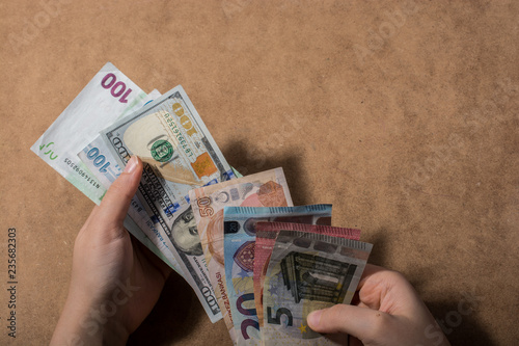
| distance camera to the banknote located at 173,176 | 35.3 cm. |
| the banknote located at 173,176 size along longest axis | 16.0 cm. |
